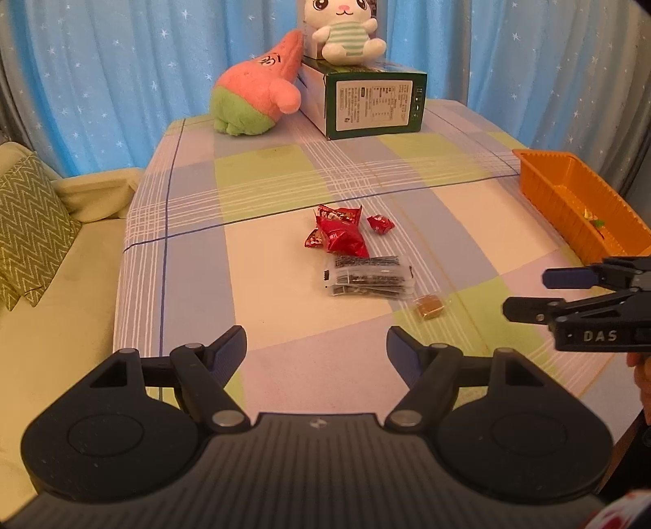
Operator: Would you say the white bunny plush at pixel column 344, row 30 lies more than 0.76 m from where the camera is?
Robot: no
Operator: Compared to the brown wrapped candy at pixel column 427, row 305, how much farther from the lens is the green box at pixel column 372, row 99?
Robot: 0.212 m
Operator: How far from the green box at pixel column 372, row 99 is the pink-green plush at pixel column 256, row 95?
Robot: 0.209 m
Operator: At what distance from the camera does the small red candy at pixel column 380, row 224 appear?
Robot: 0.347 m
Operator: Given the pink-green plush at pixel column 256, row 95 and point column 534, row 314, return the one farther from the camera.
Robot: the pink-green plush at pixel column 256, row 95
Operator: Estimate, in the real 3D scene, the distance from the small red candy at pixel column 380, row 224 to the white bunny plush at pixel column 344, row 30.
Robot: 0.361 m
